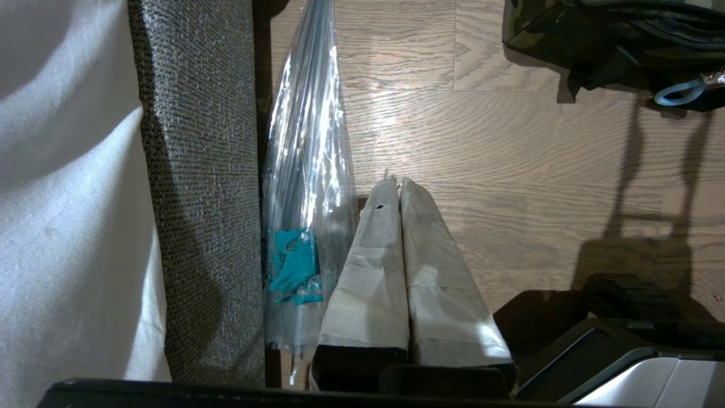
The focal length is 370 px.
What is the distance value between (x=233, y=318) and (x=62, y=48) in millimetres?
257

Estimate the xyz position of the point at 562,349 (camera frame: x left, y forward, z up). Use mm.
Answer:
(-201, 364, -142)

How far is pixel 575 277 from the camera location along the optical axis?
1.802 feet

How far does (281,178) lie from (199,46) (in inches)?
8.46

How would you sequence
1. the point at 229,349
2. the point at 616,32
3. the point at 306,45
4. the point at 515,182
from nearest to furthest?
1. the point at 229,349
2. the point at 616,32
3. the point at 306,45
4. the point at 515,182

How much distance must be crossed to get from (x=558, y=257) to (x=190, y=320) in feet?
1.659

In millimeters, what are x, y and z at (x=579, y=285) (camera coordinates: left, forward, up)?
(-329, 551, -116)

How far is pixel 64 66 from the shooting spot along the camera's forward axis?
16.1 centimetres

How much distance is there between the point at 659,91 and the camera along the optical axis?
47.8cm

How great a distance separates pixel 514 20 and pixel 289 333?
20.17 inches

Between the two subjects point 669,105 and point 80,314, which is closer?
point 80,314

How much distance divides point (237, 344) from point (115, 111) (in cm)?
24.8

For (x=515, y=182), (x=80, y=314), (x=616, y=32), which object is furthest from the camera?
(x=515, y=182)

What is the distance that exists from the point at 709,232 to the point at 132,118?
732 millimetres

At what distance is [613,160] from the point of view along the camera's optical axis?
529 mm

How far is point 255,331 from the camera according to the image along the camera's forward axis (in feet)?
1.365

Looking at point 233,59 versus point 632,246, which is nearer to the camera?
point 233,59

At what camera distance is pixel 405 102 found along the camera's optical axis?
527mm

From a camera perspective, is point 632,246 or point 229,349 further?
point 632,246

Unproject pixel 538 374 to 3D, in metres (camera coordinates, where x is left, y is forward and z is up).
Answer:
(-0.177, 0.363, -0.166)

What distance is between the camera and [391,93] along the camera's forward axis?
0.526 metres

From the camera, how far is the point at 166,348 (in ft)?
0.790

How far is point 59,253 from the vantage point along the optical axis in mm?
151
